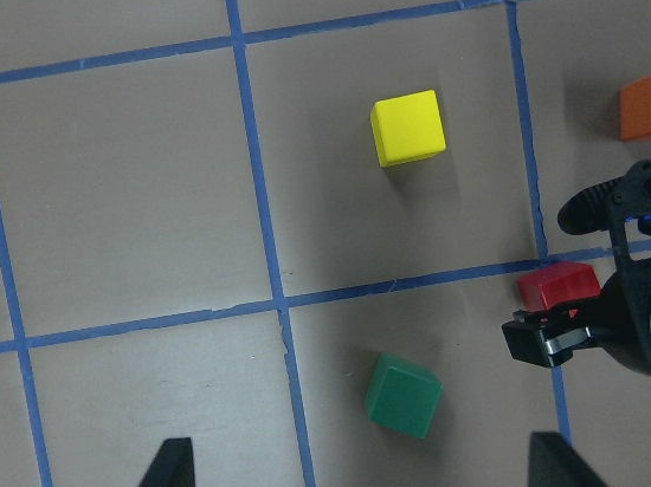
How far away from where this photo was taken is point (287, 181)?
492mm

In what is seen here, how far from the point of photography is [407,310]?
49.9 centimetres

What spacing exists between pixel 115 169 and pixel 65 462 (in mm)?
274

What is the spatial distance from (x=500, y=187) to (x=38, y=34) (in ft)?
1.423

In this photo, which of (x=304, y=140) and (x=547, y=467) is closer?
(x=547, y=467)

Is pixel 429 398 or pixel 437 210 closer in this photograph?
pixel 429 398

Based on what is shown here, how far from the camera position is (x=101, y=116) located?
486 millimetres

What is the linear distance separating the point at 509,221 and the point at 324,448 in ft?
0.878

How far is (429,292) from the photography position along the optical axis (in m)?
0.499

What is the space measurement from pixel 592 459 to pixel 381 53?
0.420 meters

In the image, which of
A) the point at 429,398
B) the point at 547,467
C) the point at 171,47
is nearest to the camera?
the point at 547,467

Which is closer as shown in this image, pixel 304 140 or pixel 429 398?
pixel 429 398

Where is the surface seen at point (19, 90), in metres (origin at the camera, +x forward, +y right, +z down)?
(0.484, -0.273, -0.137)

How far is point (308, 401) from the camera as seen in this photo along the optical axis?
501mm

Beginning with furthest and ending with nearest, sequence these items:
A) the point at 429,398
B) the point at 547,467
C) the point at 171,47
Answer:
the point at 171,47
the point at 429,398
the point at 547,467

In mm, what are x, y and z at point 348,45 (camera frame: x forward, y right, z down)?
(488, 20, -176)

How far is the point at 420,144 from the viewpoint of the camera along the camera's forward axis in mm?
446

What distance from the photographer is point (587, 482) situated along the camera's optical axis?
0.118 m

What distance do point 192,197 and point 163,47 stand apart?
0.135 m

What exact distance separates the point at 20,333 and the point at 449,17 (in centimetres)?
48.0

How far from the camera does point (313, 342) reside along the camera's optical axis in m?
0.499

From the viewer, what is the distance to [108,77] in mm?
485

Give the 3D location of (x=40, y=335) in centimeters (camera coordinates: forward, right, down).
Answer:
(49.3, -25.9, 8.4)
